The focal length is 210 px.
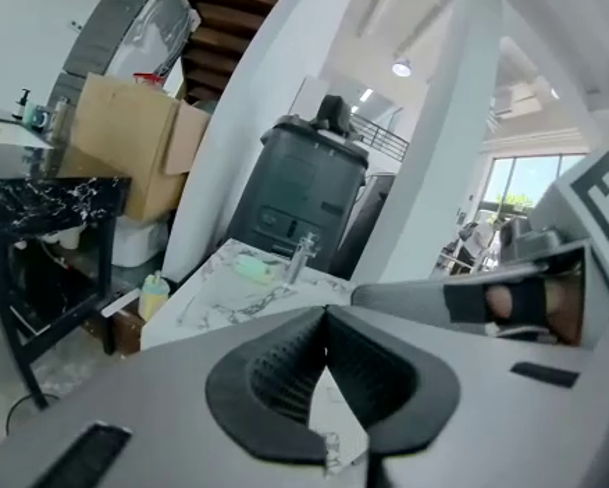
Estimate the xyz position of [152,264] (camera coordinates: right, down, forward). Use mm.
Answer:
(-893, 147, 1124)

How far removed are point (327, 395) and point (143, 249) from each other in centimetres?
120.3

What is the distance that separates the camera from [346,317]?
0.096m

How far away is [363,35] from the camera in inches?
141.78

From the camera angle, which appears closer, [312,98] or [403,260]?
[403,260]

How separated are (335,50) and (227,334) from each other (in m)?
6.310

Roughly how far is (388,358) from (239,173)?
130.2 centimetres

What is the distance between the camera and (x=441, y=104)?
616mm

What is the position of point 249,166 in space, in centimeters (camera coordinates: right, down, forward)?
(-38.4, -52.3, 135.6)

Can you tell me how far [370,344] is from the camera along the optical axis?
7.8 cm

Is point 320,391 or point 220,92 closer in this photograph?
point 320,391

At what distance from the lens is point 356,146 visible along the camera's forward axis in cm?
85.3

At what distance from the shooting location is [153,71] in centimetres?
93.3

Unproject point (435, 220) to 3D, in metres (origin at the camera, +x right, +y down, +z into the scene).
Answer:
(0.487, -0.076, 0.691)

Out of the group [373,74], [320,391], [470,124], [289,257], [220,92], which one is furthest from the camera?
[373,74]

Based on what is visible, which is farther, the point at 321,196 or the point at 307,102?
the point at 307,102

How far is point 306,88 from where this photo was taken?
1.815 meters

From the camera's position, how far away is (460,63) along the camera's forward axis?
1.676ft

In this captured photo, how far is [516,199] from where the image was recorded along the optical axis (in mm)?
3953

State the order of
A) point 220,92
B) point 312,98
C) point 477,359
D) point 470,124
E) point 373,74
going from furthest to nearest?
point 373,74, point 220,92, point 312,98, point 470,124, point 477,359

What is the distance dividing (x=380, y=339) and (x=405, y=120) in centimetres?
651.8

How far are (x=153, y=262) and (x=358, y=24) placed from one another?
21.179ft

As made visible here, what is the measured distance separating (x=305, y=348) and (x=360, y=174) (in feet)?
3.271
